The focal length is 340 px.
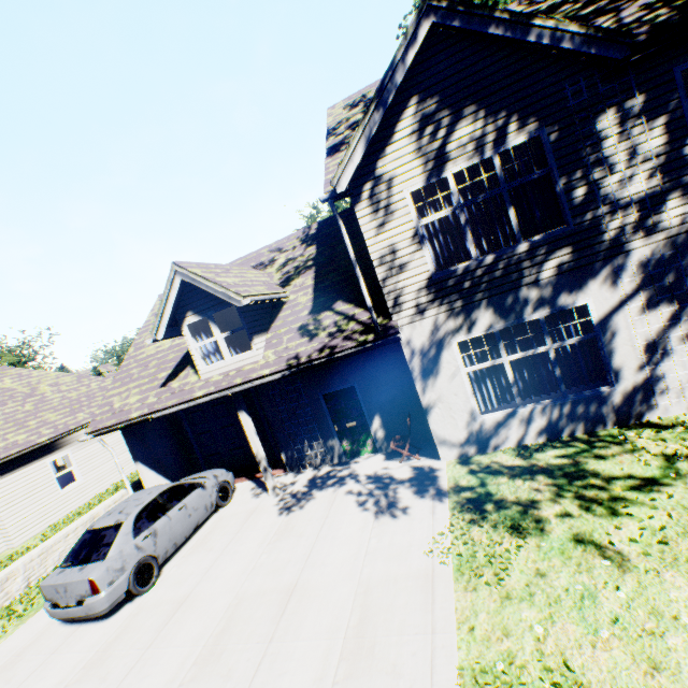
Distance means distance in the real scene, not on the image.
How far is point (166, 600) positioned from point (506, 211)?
35.5 ft

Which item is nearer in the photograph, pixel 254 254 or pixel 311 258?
pixel 311 258

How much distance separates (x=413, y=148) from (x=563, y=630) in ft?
27.3

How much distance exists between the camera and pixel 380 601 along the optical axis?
5.21 meters

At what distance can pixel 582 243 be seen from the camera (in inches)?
273

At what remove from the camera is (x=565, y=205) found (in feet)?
22.6

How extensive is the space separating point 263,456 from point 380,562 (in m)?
4.96

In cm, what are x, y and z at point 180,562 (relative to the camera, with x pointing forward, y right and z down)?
(823, -392, 523)

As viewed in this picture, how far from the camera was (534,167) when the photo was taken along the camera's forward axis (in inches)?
286

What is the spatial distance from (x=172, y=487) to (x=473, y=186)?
10.5 meters

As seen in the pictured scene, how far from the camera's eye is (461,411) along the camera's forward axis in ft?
26.8

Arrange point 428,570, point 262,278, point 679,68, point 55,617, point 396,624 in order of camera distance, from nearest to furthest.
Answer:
point 396,624 → point 428,570 → point 679,68 → point 55,617 → point 262,278

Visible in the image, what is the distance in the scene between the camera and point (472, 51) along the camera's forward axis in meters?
6.82

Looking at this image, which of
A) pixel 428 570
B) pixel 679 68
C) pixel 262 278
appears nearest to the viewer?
pixel 428 570

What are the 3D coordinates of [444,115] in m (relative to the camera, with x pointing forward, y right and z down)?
(7.14, 2.09, -4.74)

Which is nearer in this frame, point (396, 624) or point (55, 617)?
point (396, 624)

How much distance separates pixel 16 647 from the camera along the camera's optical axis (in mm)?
7258

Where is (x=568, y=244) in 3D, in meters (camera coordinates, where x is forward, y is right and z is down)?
(7.01, 4.57, -2.03)

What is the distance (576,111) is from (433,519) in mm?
8267

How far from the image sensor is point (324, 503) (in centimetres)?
853

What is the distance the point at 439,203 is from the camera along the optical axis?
7844 millimetres

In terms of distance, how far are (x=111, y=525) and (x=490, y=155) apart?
1159 centimetres

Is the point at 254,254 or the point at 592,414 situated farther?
the point at 254,254
